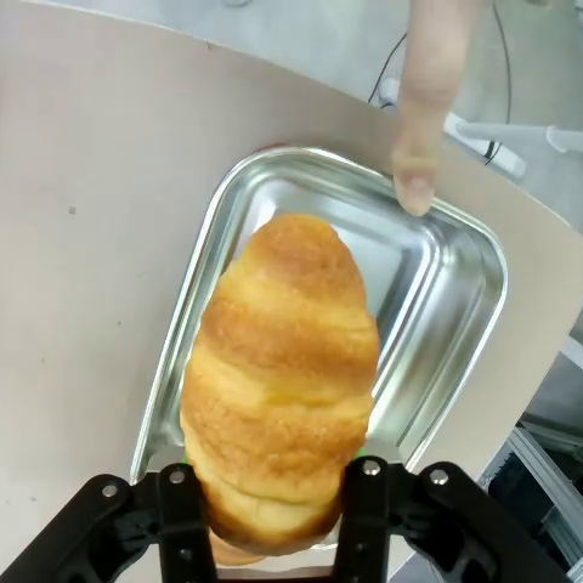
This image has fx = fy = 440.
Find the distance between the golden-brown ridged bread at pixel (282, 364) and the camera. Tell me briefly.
The distance from the camera to the golden-brown ridged bread at pixel (282, 364) is 9.4cm.

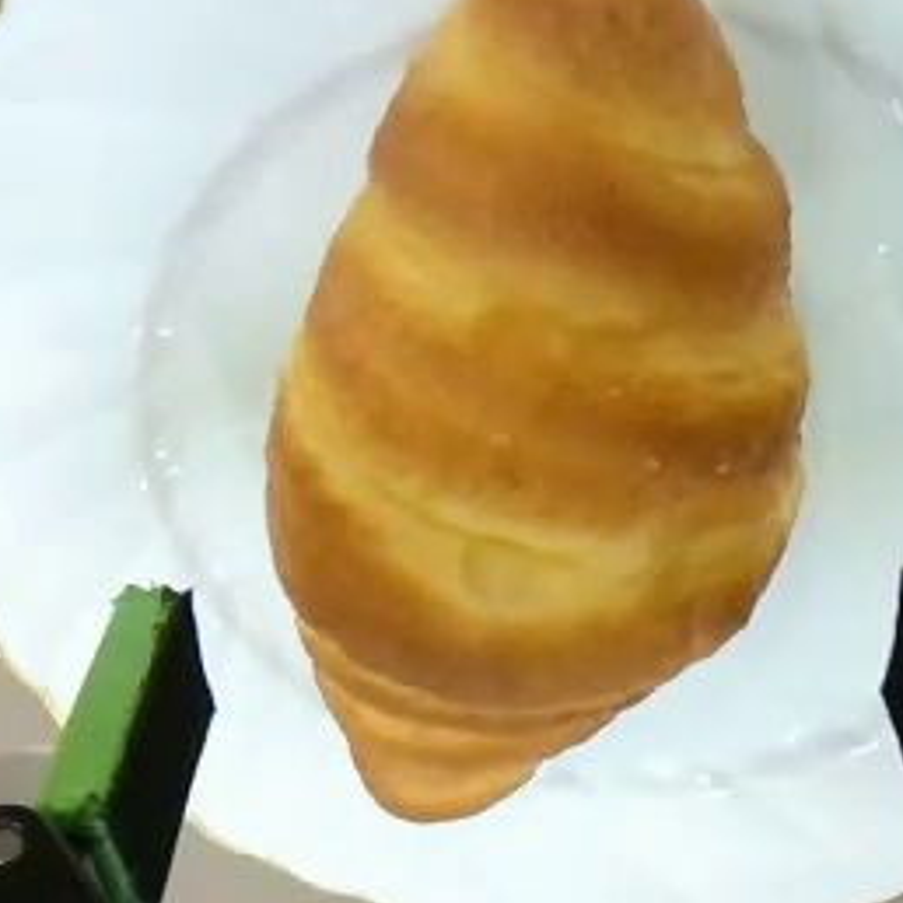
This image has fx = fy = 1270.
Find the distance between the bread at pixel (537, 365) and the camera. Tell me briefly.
The distance from the camera to the bread at pixel (537, 365) is 13.4cm.

